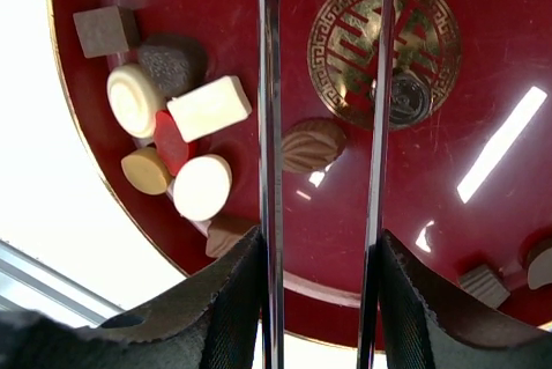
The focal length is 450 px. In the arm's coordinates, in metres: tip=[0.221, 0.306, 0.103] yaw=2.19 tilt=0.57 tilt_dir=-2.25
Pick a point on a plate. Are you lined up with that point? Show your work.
Plate: pixel (536, 12)
Where the gripper would land: (352, 166)
Offset right in the picture ≈ 0.078 m
Offset up in the picture ≈ 0.075 m
Picture right, in the arm's axes = (cos(yaw), sin(yaw)) = (cos(2.19), sin(2.19)) = (-0.580, 0.814)
Picture up, in the arm's axes = (-sin(yaw), cos(yaw)) = (-0.814, -0.580)
Move = offset right × picture right + offset up × picture up = 0.078 × (-0.580, 0.814) + 0.075 × (-0.814, -0.580) = (-0.106, 0.020) m
Target = tip + move = (0.221, 0.306) + (-0.106, 0.020) = (0.115, 0.326) m
Length of the move = √((-0.106)² + 0.020²) = 0.108 m
Lined up (within 0.02 m)? 0.108 ≥ 0.02, so no
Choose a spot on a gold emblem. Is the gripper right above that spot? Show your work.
Gold emblem: pixel (343, 39)
Where the gripper would land: (352, 166)
Offset right in the picture ≈ -0.005 m
Offset up in the picture ≈ 0.061 m
Picture right, in the arm's axes = (cos(yaw), sin(yaw)) = (cos(2.19), sin(2.19)) = (-0.580, 0.814)
Picture up, in the arm's axes = (-sin(yaw), cos(yaw)) = (-0.814, -0.580)
Move = offset right × picture right + offset up × picture up = -0.005 × (-0.580, 0.814) + 0.061 × (-0.814, -0.580) = (-0.047, -0.039) m
Target = tip + move = (0.221, 0.306) + (-0.047, -0.039) = (0.174, 0.267) m
Length of the move = √((-0.047)² + (-0.039)²) = 0.061 m
Lined up (within 0.02 m)? 0.061 ≥ 0.02, so no
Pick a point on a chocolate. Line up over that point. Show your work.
Chocolate: pixel (107, 31)
Where the gripper would land: (352, 166)
Offset right in the picture ≈ -0.112 m
Offset up in the picture ≈ 0.065 m
Picture right, in the arm's axes = (cos(yaw), sin(yaw)) = (cos(2.19), sin(2.19)) = (-0.580, 0.814)
Picture up, in the arm's axes = (-sin(yaw), cos(yaw)) = (-0.814, -0.580)
Move = offset right × picture right + offset up × picture up = -0.112 × (-0.580, 0.814) + 0.065 × (-0.814, -0.580) = (0.012, -0.129) m
Target = tip + move = (0.221, 0.306) + (0.012, -0.129) = (0.233, 0.177) m
Length of the move = √(0.012² + (-0.129)²) = 0.130 m
Lined up already (within 0.02 m)? 0.130 ≥ 0.02, so no
